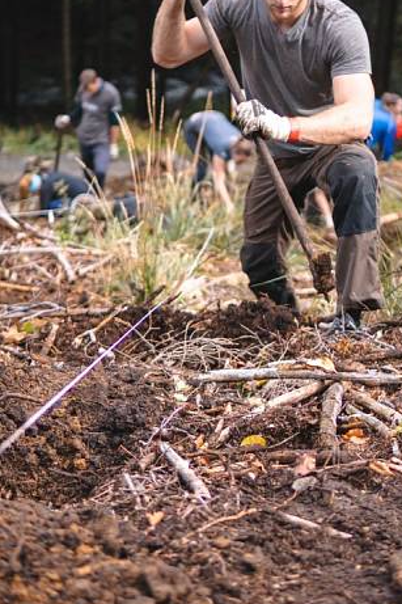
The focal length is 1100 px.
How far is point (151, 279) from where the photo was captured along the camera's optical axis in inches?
214

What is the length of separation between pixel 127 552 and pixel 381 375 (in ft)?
4.47

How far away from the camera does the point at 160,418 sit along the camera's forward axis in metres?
3.55

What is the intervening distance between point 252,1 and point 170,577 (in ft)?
8.96

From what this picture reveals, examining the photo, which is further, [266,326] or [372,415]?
[266,326]

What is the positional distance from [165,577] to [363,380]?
1353 millimetres

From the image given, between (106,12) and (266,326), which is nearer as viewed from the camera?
(266,326)

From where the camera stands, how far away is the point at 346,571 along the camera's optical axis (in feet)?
8.79

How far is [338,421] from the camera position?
11.5ft

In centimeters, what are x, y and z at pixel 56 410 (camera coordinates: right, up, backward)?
(-47, -35, -363)

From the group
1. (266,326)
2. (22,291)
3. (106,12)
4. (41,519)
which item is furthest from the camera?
(106,12)

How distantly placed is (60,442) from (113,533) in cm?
90

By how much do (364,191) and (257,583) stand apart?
2.16 m

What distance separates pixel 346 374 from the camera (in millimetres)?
3659

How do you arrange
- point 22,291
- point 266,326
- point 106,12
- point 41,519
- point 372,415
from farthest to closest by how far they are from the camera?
point 106,12 → point 22,291 → point 266,326 → point 372,415 → point 41,519

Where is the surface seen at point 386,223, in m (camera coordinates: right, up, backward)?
(1.16, 0.49, -6.78)

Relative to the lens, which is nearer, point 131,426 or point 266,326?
point 131,426

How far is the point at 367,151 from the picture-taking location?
14.6 ft

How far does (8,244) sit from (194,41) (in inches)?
106

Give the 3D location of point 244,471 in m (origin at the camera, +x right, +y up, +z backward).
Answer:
(0.13, -0.49, -3.22)

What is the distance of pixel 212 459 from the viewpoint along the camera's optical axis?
10.9ft

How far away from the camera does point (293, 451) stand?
329cm

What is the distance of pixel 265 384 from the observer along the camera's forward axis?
12.4 ft
